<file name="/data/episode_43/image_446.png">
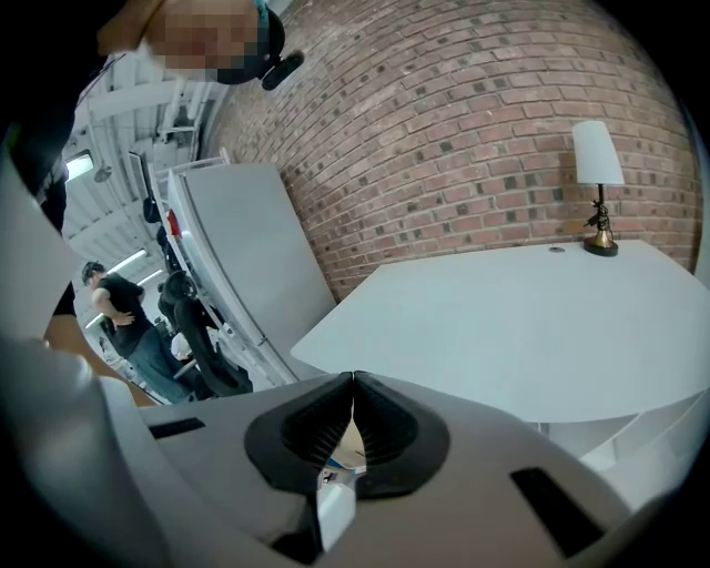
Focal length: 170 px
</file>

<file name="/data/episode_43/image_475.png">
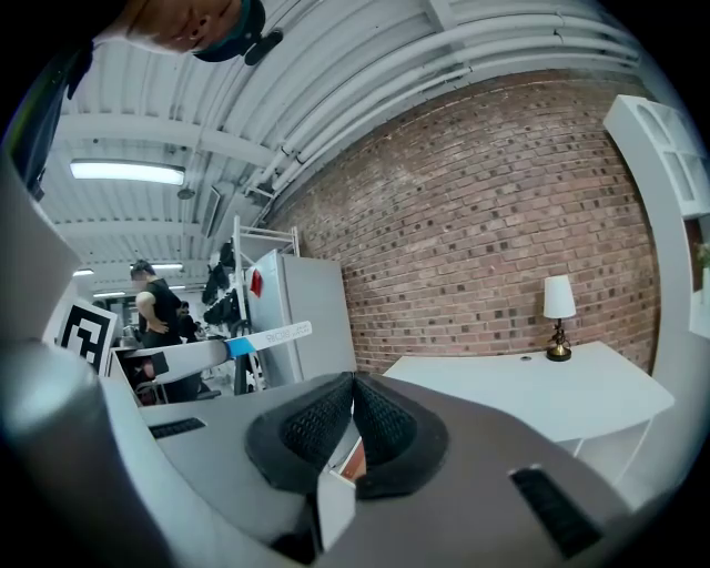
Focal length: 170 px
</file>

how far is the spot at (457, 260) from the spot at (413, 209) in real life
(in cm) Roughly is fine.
44 centimeters.
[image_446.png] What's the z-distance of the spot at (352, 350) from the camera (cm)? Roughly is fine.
38 centimeters.
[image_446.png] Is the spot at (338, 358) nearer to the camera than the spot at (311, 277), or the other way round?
The spot at (338, 358).
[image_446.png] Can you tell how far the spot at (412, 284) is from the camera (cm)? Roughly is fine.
56 centimeters.
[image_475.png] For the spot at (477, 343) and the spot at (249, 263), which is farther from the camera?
The spot at (249, 263).
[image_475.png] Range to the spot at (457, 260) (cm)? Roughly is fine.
88 centimeters.
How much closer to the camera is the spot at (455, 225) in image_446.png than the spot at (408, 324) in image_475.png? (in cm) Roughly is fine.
48 centimeters.
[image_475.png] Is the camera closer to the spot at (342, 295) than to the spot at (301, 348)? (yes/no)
No.
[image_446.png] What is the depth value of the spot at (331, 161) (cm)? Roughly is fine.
70 centimeters.
